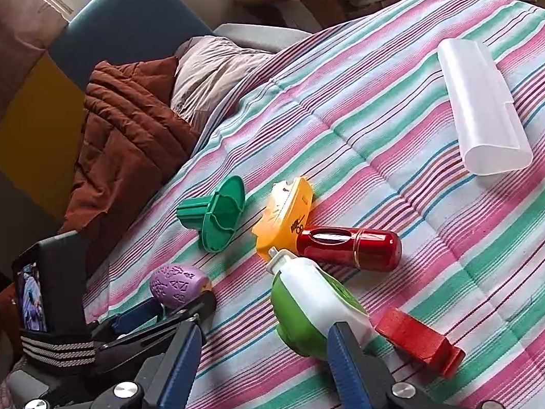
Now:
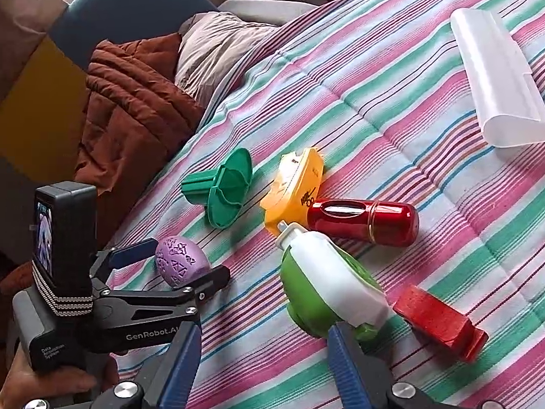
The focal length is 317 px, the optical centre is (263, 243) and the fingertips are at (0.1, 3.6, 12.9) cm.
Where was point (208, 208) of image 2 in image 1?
[202, 233]
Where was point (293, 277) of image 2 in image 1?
[283, 300]
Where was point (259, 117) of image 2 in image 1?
[253, 145]
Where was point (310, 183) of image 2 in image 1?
[299, 211]
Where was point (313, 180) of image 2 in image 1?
[302, 208]
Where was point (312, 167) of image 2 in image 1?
[302, 195]
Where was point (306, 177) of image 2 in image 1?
[296, 205]
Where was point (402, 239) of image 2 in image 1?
[385, 265]
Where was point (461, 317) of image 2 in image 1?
[439, 337]
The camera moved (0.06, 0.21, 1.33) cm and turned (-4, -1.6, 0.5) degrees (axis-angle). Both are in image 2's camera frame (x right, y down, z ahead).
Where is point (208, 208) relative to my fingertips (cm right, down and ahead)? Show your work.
In image 1: (202, 233)
Lens distortion: small
Without the rotation = (202, 233) rotated by (4, 1.6, -0.5) degrees = (211, 211)
Shift in x = 211 − 208 = 3 px, too small to triangulate
Depth ≈ 26.2 cm
Right of the camera = (x − centre x) × depth ÷ focal length = (208 − 263) × 26.2 ÷ 317 = -4.5 cm
Down from the camera = (y − centre y) × depth ÷ focal length = (208 − 243) × 26.2 ÷ 317 = -2.9 cm
Offset = (right, down, depth) − fingertips = (-4.5, -2.9, 26.2) − (0.1, 3.6, 12.9) = (-4.6, -6.5, 13.3) cm
Between the fingers? no
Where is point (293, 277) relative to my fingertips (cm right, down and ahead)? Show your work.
In image 1: (283, 300)
Lens distortion: small
Without the rotation = (283, 300) rotated by (4, 1.6, -0.5) degrees = (292, 277)
Shift in x = 292 − 293 = -1 px, too small to triangulate
Depth ≈ 16.0 cm
Right of the camera = (x − centre x) × depth ÷ focal length = (293 − 263) × 16.0 ÷ 317 = 1.5 cm
Down from the camera = (y − centre y) × depth ÷ focal length = (277 − 243) × 16.0 ÷ 317 = 1.7 cm
Offset = (right, down, depth) − fingertips = (1.5, 1.7, 16.0) − (0.1, 3.6, 12.9) = (1.4, -1.9, 3.1) cm
Between the fingers? no
